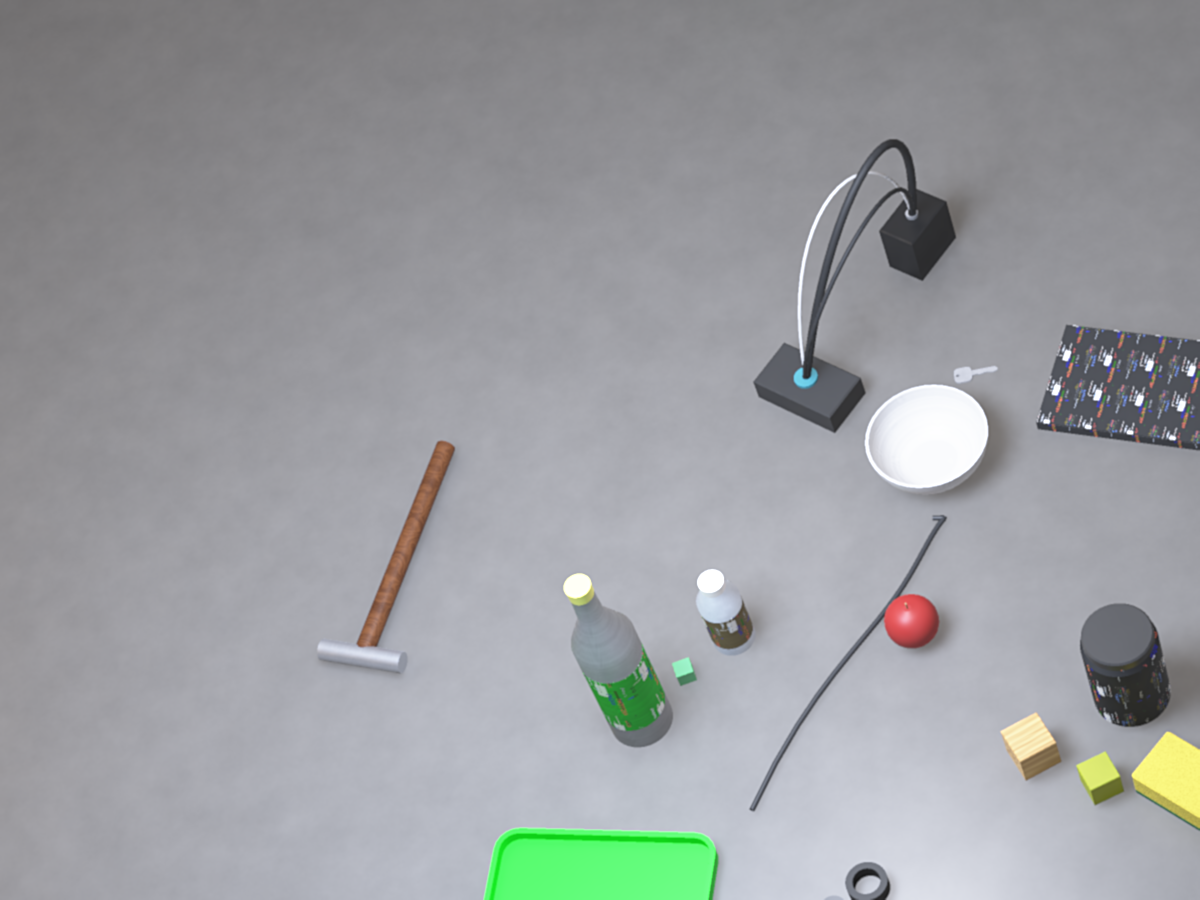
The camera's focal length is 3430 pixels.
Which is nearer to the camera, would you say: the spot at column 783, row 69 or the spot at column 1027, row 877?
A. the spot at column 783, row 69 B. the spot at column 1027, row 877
B
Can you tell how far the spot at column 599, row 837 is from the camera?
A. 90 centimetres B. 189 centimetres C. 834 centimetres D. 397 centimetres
D
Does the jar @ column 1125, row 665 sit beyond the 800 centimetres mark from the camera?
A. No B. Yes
A
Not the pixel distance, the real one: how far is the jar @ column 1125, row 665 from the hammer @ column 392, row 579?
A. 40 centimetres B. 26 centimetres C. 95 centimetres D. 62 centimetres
C
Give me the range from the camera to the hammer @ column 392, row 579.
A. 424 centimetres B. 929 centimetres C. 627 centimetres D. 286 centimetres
A
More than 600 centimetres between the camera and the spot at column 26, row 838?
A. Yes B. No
B
